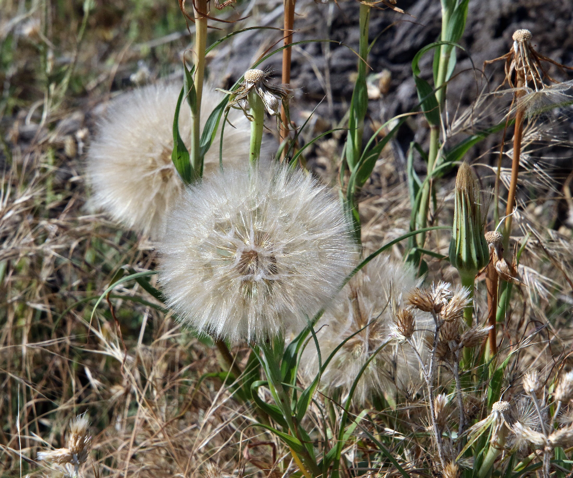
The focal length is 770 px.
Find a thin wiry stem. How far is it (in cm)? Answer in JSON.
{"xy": [514, 167], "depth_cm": 38.9}
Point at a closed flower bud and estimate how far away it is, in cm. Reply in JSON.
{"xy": [468, 225], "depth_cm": 35.3}
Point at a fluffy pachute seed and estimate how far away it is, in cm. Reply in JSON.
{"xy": [253, 253], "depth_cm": 35.3}
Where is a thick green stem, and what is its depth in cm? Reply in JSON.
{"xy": [435, 127], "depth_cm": 44.7}
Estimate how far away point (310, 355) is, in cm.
42.5
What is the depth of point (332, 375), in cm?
41.5
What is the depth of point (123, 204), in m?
0.44
